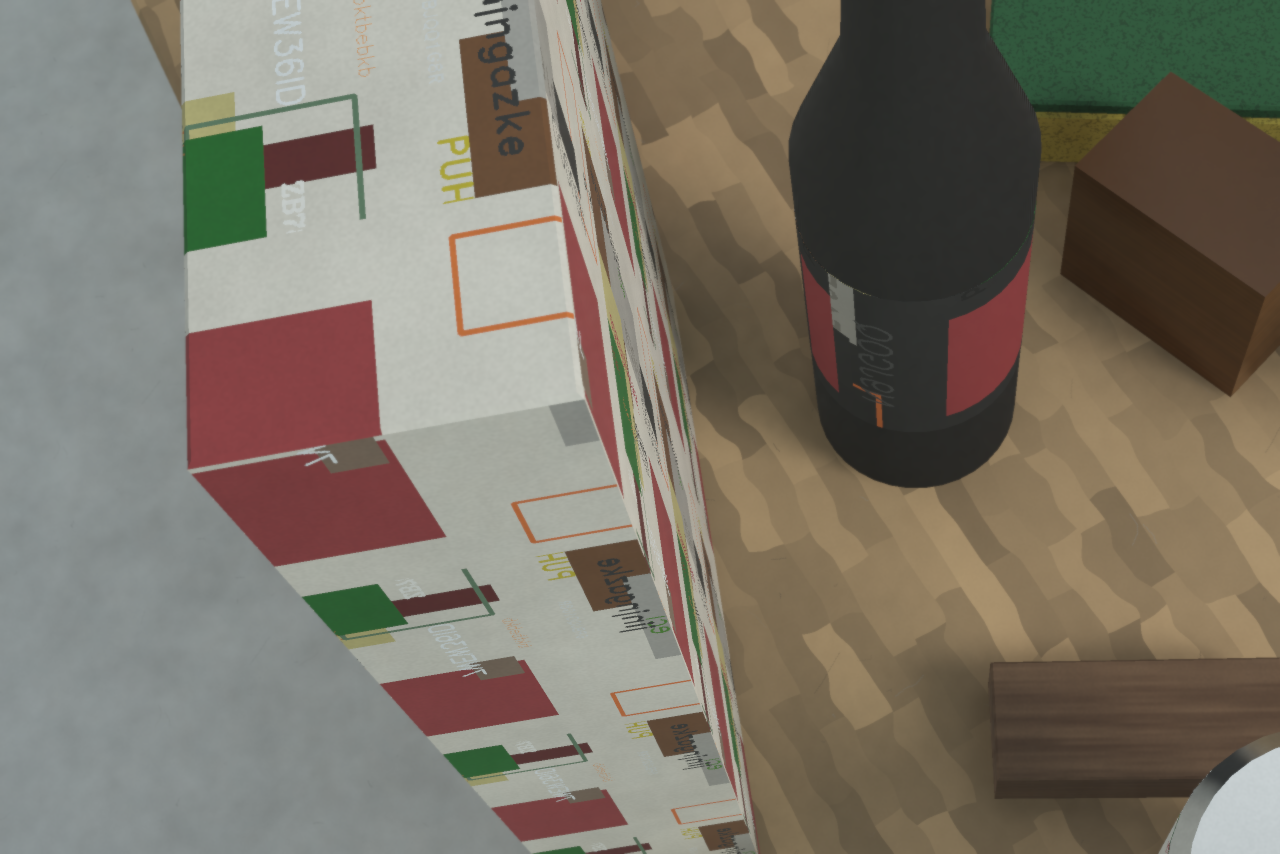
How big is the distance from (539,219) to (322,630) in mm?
1016

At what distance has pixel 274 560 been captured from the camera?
0.885 feet

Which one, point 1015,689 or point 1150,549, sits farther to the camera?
point 1150,549

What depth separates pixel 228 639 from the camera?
1237mm

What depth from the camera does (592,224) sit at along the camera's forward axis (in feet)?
0.99

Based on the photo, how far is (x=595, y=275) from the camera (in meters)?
0.29

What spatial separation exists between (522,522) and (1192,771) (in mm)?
274

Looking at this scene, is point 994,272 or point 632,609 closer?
point 632,609

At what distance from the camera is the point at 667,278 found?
559mm

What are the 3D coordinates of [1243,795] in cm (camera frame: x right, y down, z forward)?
(12.8, 7.8, 38.5)

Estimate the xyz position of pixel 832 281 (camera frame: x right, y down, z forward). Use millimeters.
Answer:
(48, -36, 450)

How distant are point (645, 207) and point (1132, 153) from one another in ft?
0.46

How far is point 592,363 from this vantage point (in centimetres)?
25.6

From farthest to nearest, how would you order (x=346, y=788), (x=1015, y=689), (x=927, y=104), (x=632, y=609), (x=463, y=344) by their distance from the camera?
(x=346, y=788) > (x=1015, y=689) > (x=927, y=104) > (x=632, y=609) > (x=463, y=344)

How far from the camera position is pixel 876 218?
41.6 cm

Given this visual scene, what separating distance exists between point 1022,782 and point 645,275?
0.566ft

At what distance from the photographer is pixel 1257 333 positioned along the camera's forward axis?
51.1 cm

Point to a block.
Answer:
[1183,231]
